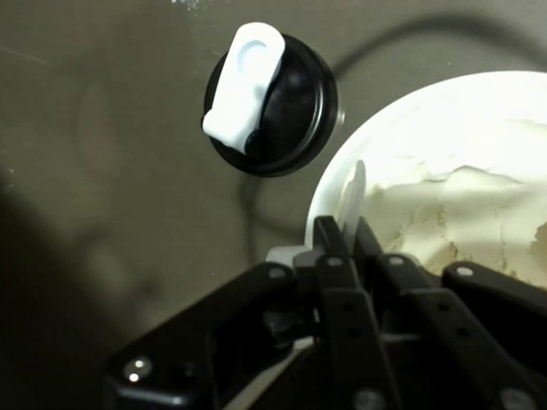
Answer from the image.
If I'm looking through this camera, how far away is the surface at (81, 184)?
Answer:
Approximately 0.391 meters.
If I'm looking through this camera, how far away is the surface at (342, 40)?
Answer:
Approximately 0.271 meters.
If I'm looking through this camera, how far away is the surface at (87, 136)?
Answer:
Approximately 0.383 meters.
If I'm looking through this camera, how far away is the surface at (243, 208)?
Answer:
Approximately 0.312 meters.
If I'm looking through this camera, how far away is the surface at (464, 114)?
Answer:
Approximately 0.233 meters.
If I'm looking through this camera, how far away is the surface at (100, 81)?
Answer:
Approximately 0.371 meters.
